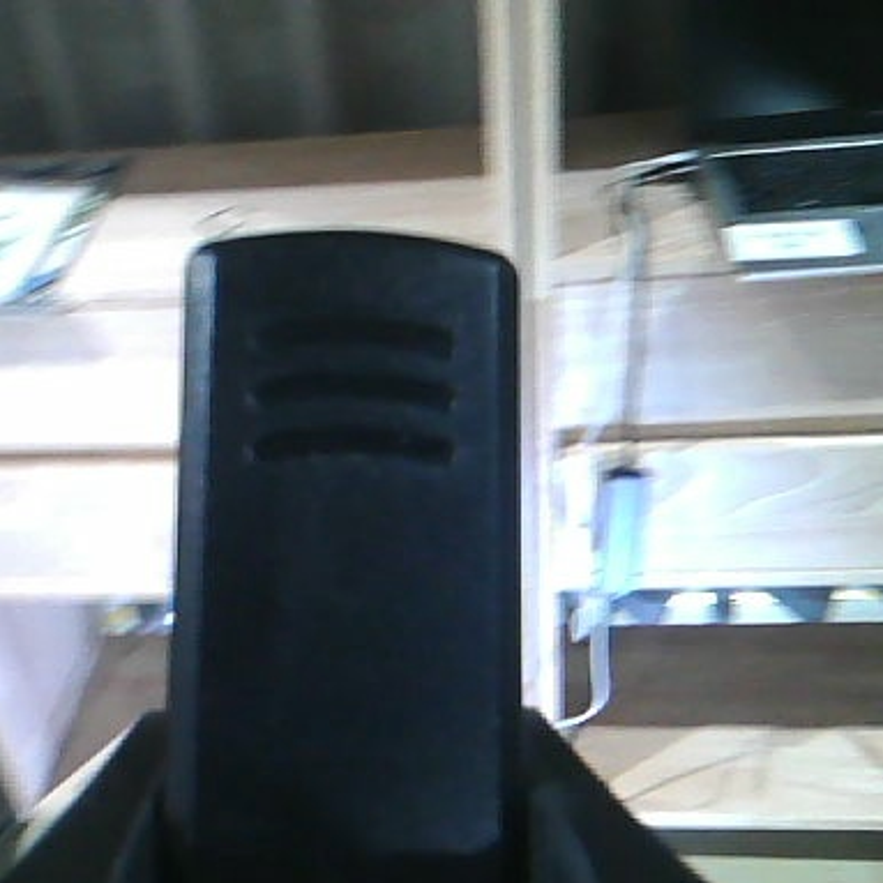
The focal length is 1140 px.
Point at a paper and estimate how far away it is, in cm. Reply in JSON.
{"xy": [805, 240], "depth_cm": 76.2}
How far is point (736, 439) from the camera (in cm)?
84.6
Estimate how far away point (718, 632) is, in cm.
130.6
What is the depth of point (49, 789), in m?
1.34
